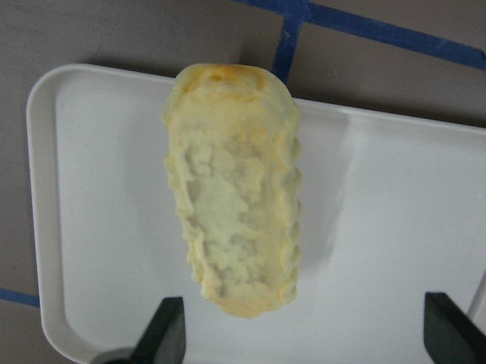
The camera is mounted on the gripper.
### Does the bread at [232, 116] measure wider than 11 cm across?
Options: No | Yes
No

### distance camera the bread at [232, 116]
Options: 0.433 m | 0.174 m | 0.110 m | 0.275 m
0.174 m

